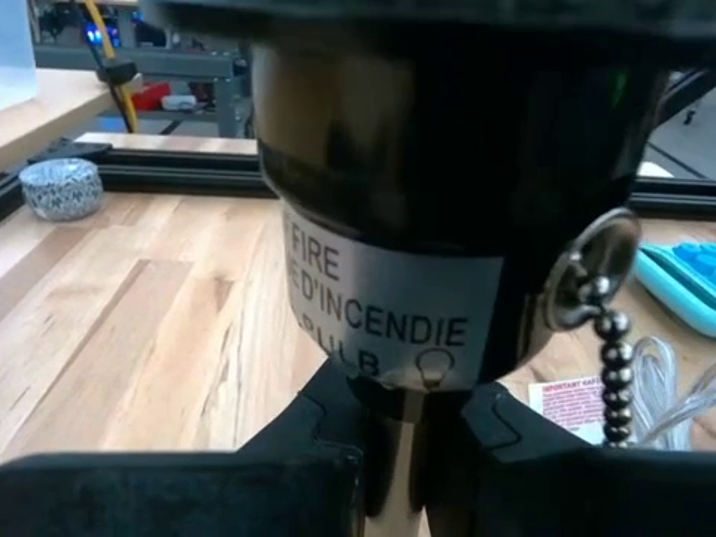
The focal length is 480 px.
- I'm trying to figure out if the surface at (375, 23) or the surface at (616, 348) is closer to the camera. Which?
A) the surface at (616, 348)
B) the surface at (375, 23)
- B) the surface at (375, 23)
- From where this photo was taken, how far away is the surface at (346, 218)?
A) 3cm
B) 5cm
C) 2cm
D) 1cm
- B) 5cm
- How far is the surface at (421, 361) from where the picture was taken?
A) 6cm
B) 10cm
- A) 6cm
